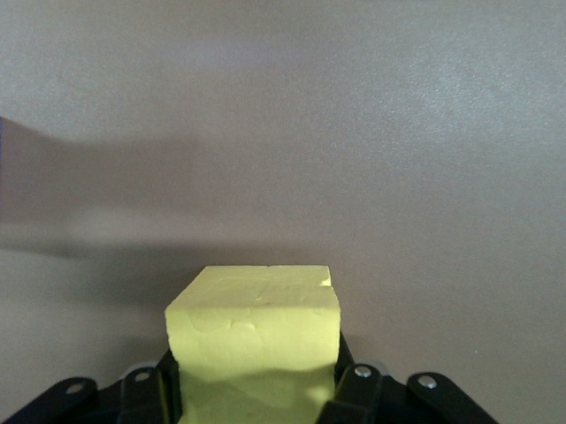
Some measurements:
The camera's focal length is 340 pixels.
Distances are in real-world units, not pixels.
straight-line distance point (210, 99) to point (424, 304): 14.7 cm.
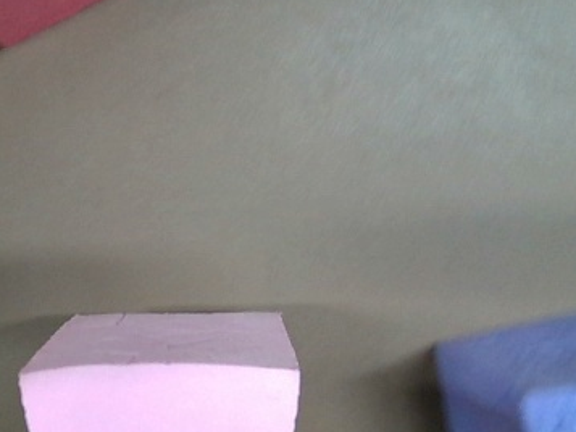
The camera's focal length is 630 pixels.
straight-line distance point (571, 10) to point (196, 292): 16.7 cm.
